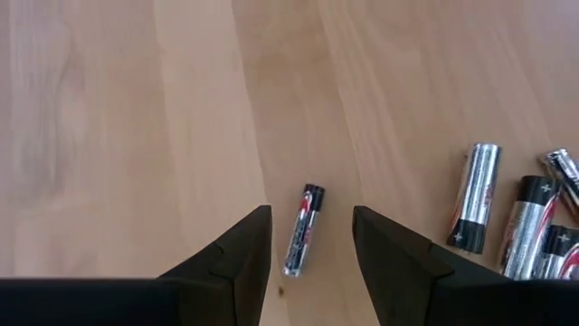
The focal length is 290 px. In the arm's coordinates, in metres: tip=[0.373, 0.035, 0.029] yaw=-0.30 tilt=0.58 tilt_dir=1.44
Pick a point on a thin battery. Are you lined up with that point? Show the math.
Thin battery: pixel (534, 208)
Where the gripper would land: (320, 220)
Offset right in the image ≈ 0.091 m
Offset up in the image ≈ 0.003 m
Image right, in the arm's axes = (cos(yaw), sin(yaw)) = (cos(-0.30), sin(-0.30)) = (0.955, -0.296)
Image up, in the arm's axes = (-sin(yaw), cos(yaw)) = (0.296, 0.955)
Move = offset right · image right + offset up · image up = 0.091 · (0.955, -0.296) + 0.003 · (0.296, 0.955) = (0.088, -0.024) m
New position = tip + move = (0.373, 0.035) + (0.088, -0.024) = (0.461, 0.011) m
Length of the move = √(0.088² + (-0.024)²) = 0.091 m
Lined up (within 0.02 m)? 0.091 ≥ 0.02, so no
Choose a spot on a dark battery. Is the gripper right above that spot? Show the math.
Dark battery: pixel (557, 266)
Where the gripper would land: (320, 220)
Offset right in the image ≈ 0.097 m
Offset up in the image ≈ -0.020 m
Image right, in the arm's axes = (cos(yaw), sin(yaw)) = (cos(-0.30), sin(-0.30)) = (0.955, -0.296)
Image up, in the arm's axes = (-sin(yaw), cos(yaw)) = (0.296, 0.955)
Move = offset right · image right + offset up · image up = 0.097 · (0.955, -0.296) + (-0.020) · (0.296, 0.955) = (0.087, -0.048) m
New position = tip + move = (0.373, 0.035) + (0.087, -0.048) = (0.460, -0.013) m
Length of the move = √(0.087² + (-0.048)²) = 0.099 m
Lined up (within 0.02 m)? 0.099 ≥ 0.02, so no
